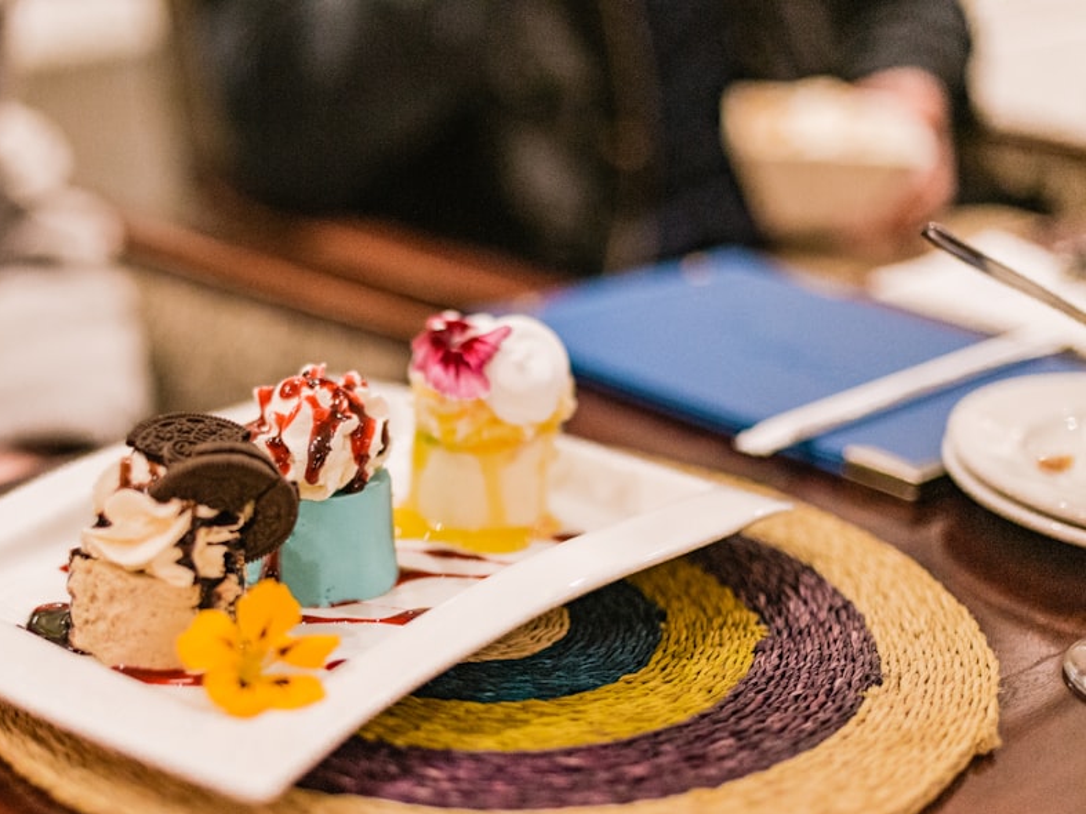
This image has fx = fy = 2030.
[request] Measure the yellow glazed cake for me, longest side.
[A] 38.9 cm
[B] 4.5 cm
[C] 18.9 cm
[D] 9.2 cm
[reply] [D]
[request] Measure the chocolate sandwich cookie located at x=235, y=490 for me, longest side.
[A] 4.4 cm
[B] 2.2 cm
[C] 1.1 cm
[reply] [A]
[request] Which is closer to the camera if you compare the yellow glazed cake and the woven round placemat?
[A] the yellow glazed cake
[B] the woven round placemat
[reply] [B]
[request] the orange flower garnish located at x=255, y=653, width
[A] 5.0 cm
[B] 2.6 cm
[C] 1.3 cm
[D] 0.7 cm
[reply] [A]
